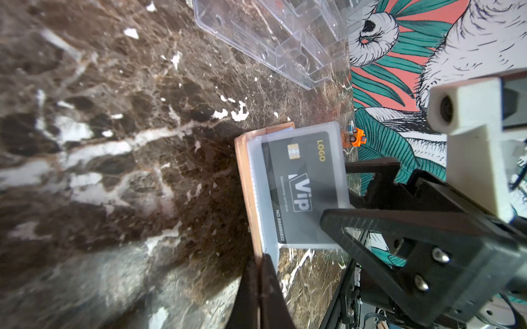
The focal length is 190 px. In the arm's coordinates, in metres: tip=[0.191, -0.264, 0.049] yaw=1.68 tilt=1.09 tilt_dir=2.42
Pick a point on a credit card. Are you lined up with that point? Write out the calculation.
Credit card: at (302, 187)
Where the gripper would land, going straight down: (211, 251)
Error right in the picture ≈ 0.049 m
Error up in the picture ≈ 0.038 m
Picture right, in the arm's axes = (cos(yaw), sin(yaw)) = (cos(1.68), sin(1.68)) = (-0.109, 0.994)
Picture up, in the arm's axes = (-sin(yaw), cos(yaw)) = (-0.994, -0.109)
Move = error right * picture right + error up * picture up = 0.049 * (-0.109, 0.994) + 0.038 * (-0.994, -0.109) = (-0.043, 0.045) m
Target = tip + move = (0.191, -0.264) + (-0.043, 0.045) = (0.148, -0.219) m
Length of the move = sqrt((-0.043)^2 + 0.045^2) = 0.062 m
Lined up (within 0.02 m)? 0.062 >= 0.02, so no
